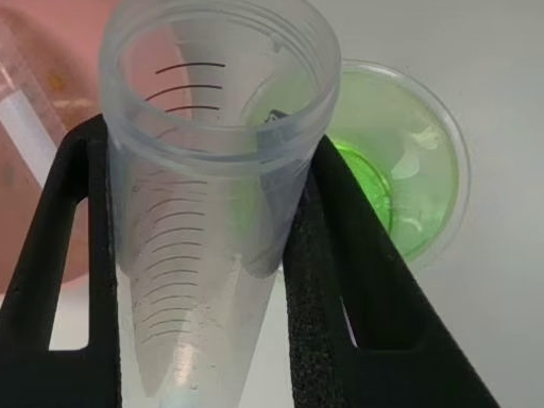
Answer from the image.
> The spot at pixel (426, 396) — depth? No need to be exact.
~0.08 m
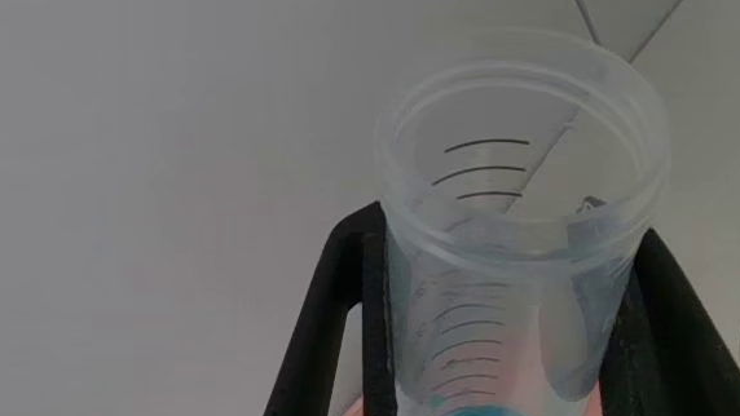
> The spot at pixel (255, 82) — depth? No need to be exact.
~0.31 m
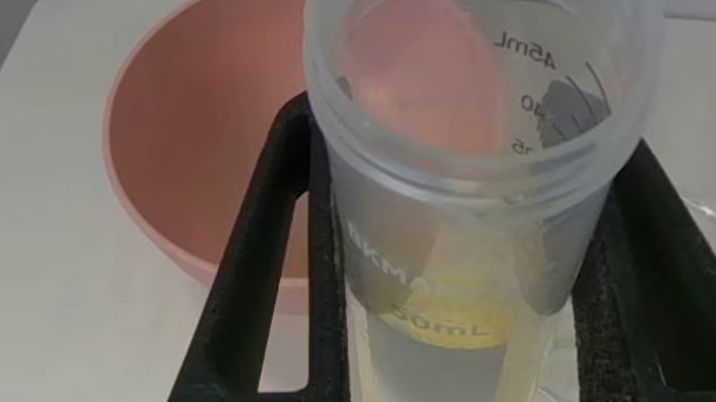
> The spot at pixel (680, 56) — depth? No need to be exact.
~0.43 m
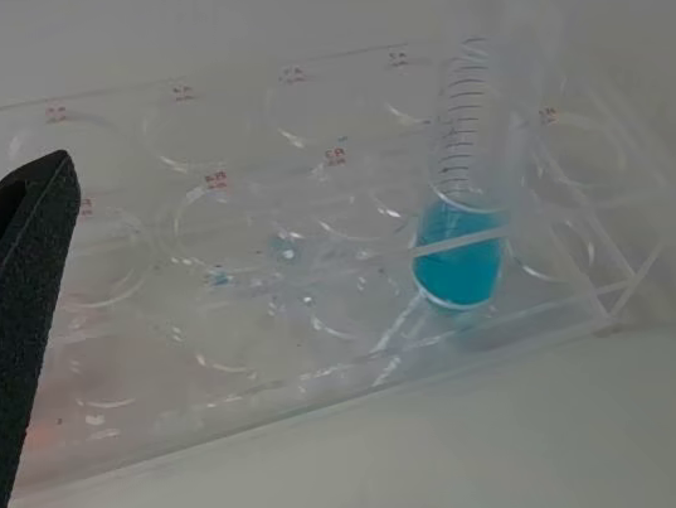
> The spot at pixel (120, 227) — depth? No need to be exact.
~0.30 m
